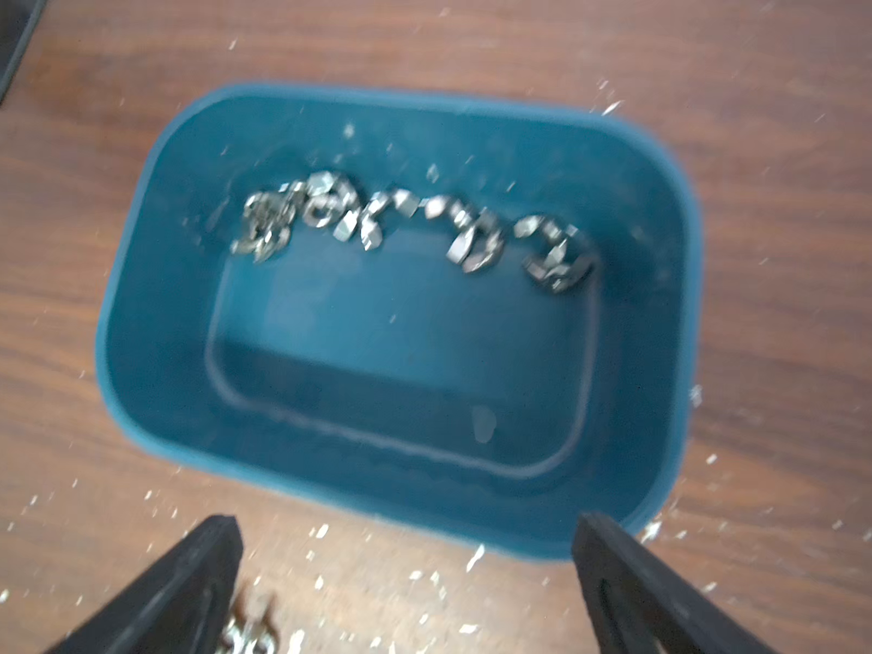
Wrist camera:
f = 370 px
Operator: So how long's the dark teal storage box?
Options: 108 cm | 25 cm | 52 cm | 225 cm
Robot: 25 cm
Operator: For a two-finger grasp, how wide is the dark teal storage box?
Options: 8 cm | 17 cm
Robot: 17 cm
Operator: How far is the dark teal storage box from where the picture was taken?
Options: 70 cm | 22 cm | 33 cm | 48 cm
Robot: 22 cm
